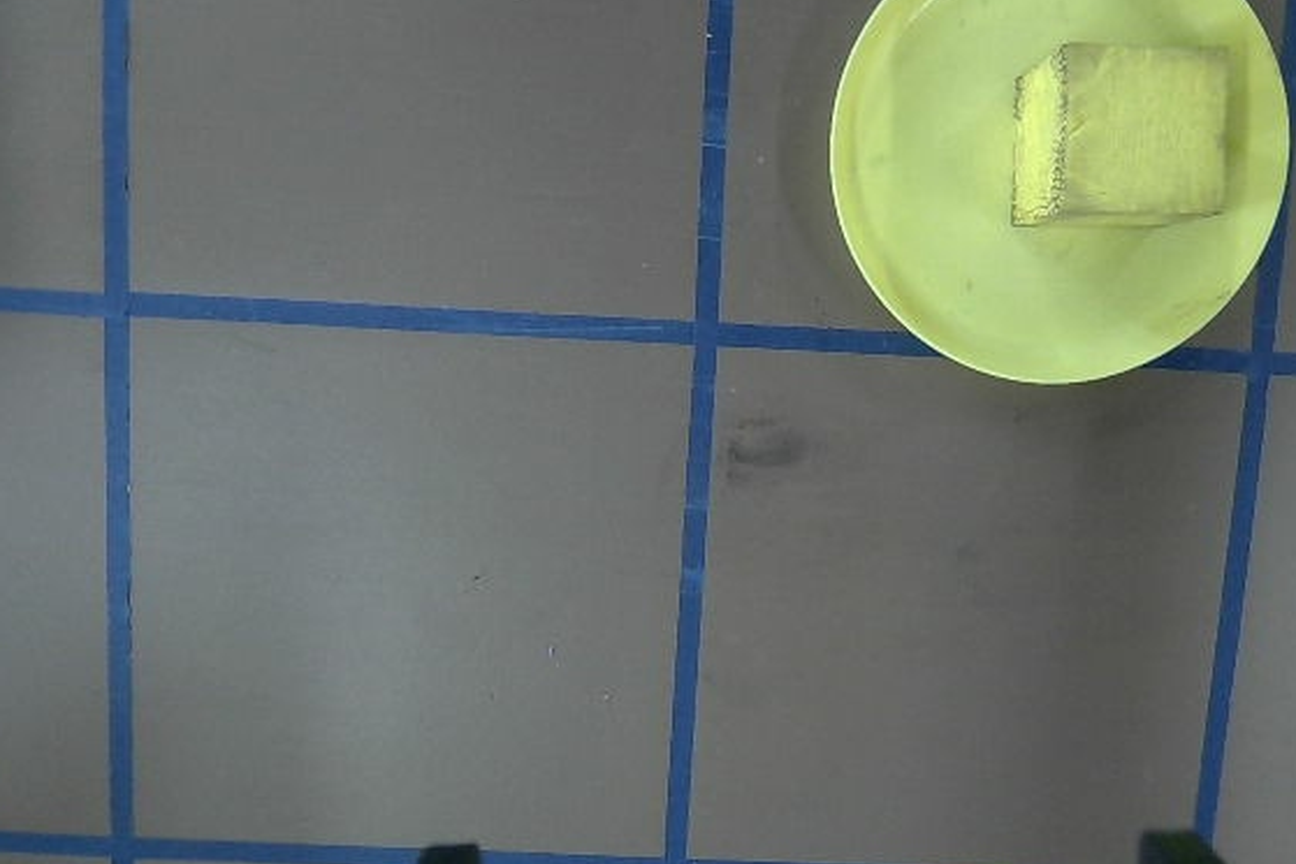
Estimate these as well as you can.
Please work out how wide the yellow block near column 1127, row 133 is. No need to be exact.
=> 8 centimeters
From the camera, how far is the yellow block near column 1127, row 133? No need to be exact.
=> 39 centimeters
